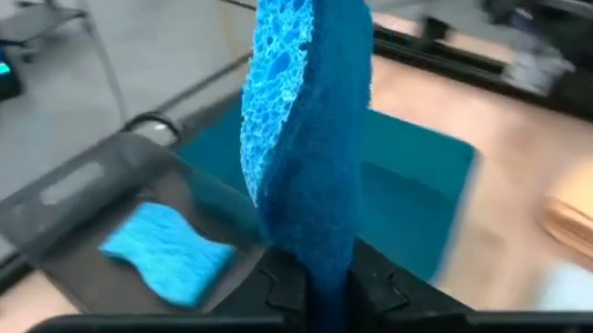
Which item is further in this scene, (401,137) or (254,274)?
(401,137)

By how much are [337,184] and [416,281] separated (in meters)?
0.026

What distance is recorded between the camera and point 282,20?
0.285 ft

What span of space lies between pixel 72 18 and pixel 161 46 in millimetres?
671

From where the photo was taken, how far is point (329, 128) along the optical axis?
0.261 feet

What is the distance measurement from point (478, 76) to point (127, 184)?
533mm

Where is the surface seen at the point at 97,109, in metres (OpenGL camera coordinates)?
(-1.073, 0.307, -1.873)

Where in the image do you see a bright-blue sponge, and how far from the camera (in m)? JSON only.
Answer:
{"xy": [308, 134], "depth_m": 0.079}

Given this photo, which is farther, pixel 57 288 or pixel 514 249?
pixel 514 249

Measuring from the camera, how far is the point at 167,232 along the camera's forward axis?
0.326m

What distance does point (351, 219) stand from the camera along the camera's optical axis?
3.28 inches

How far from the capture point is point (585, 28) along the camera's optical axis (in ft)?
1.138

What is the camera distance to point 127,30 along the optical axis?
8.323 feet

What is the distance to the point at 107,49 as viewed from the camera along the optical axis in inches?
91.64

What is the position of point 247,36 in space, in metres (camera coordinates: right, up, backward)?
(-0.353, 0.922, -2.533)

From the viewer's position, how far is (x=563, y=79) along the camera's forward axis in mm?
534

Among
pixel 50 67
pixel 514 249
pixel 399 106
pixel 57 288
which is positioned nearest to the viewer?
pixel 57 288

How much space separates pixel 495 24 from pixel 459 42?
31.4 centimetres
